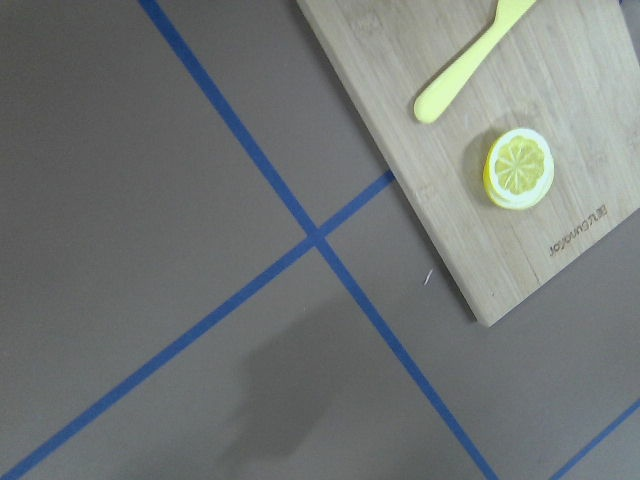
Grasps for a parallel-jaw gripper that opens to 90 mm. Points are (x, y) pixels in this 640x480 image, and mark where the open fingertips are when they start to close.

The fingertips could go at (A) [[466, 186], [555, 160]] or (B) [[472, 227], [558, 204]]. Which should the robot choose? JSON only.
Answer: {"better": "A", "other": "slips"}

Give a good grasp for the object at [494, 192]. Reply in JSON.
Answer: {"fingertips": [[502, 219], [520, 115]]}

